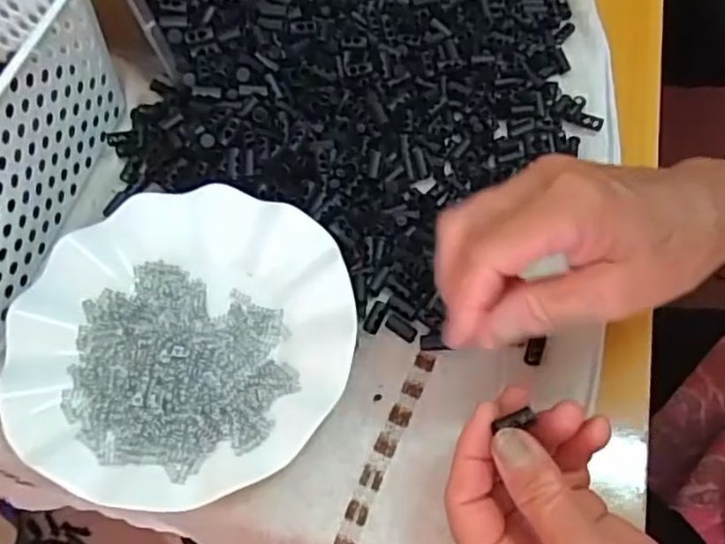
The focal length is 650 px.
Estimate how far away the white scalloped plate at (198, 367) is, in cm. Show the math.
Edges: (6, 345), (356, 345)
True size ≈ 19.3 cm
Size in pixels = 356 - 6 = 350 px
Depth = focal length × true size / size in pixels = 650 × 19.3 / 350 = 35.8 cm
